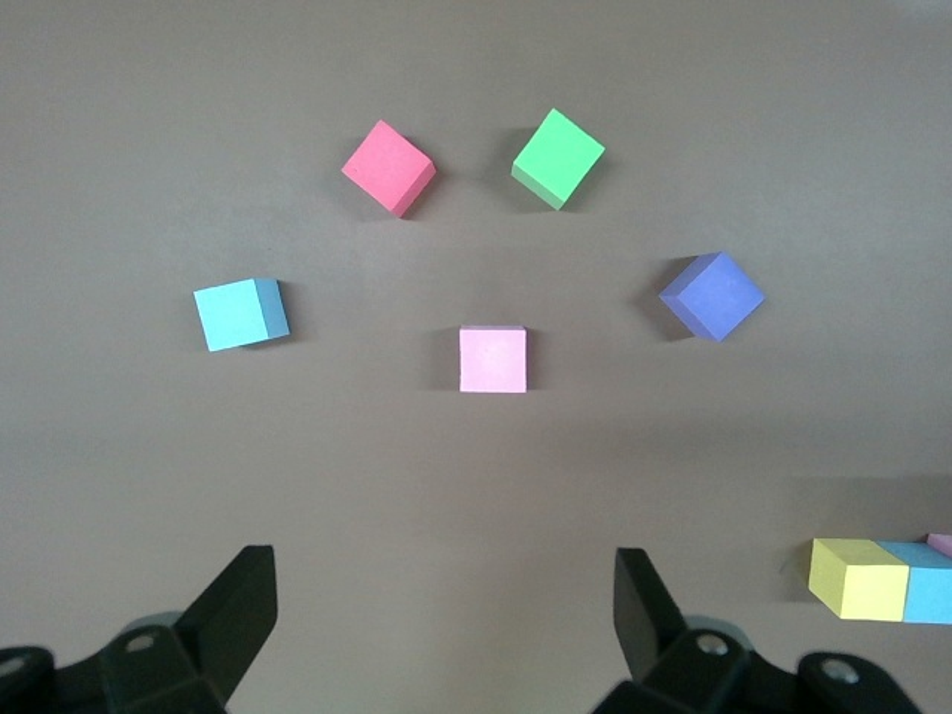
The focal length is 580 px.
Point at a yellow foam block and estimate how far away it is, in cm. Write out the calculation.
Position in the image: (860, 580)
Edges: (856, 617), (861, 540)
Size in the image = sqrt((861 - 856)**2 + (617 - 540)**2) = 77 px
Actual size ~ 8.1 cm
Distance from the camera = focal length * actual size / size in the image = 580 * 8.1 / 77 = 61.0 cm
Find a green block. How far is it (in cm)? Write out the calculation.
Position in the image: (560, 152)
Edges: (530, 140), (582, 179)
Size in the image = sqrt((582 - 530)**2 + (179 - 140)**2) = 65 px
Actual size ~ 5.9 cm
Distance from the camera = focal length * actual size / size in the image = 580 * 5.9 / 65 = 52.6 cm
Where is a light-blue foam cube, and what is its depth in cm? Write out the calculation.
Position in the image: (243, 313)
Edges: (200, 323), (281, 303)
Size in the image = sqrt((281 - 200)**2 + (323 - 303)**2) = 83 px
Actual size ~ 7.8 cm
Distance from the camera = focal length * actual size / size in the image = 580 * 7.8 / 83 = 54.5 cm
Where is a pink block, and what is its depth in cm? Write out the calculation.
Position in the image: (388, 167)
Edges: (369, 194), (410, 143)
Size in the image = sqrt((410 - 369)**2 + (194 - 143)**2) = 65 px
Actual size ~ 5.9 cm
Distance from the camera = focal length * actual size / size in the image = 580 * 5.9 / 65 = 52.6 cm
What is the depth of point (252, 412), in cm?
61.7
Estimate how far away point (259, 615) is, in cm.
14.4
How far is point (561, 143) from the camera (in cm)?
51.8
